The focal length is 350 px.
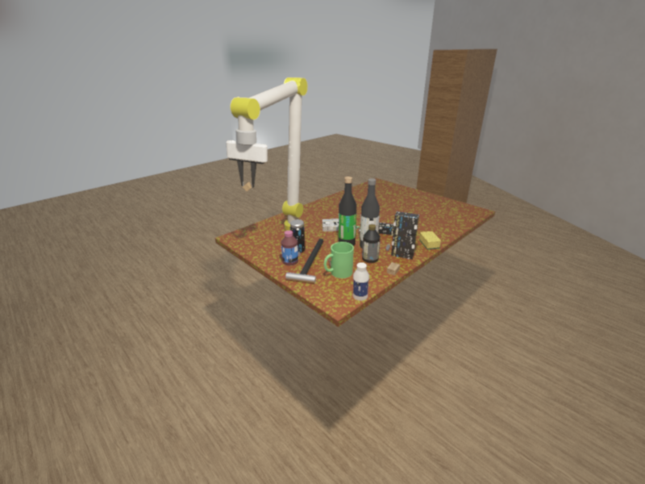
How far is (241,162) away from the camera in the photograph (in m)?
1.258

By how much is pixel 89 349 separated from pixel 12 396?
38.5 cm

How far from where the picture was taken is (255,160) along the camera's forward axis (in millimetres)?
1236

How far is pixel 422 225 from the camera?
168.4cm

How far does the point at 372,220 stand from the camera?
1415 mm

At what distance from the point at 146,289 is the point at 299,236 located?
68.15 inches

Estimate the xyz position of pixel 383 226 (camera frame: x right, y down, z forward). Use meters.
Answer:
(0.281, -0.073, 1.602)

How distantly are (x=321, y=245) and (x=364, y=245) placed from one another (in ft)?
0.704

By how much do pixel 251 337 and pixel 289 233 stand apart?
41.96 inches

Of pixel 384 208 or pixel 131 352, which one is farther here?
pixel 131 352

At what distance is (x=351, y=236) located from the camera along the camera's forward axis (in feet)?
4.872

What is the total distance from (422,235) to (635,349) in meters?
1.610

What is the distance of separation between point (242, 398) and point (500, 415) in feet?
4.166

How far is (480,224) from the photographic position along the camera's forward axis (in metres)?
1.720

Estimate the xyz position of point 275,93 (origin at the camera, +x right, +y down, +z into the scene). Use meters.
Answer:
(-0.174, -0.545, 1.278)

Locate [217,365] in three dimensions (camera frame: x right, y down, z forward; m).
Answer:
(-0.594, 0.698, 1.956)

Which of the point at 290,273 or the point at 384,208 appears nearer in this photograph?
the point at 290,273

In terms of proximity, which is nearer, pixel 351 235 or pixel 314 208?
pixel 351 235

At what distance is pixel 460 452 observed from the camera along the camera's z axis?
1.517 m

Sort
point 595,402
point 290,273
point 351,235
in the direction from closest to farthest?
point 290,273 < point 351,235 < point 595,402

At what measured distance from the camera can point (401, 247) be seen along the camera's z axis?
1.405 m

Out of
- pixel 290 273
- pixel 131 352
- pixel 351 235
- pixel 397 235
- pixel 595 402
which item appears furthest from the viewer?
pixel 131 352

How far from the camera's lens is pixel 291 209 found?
1.590 metres
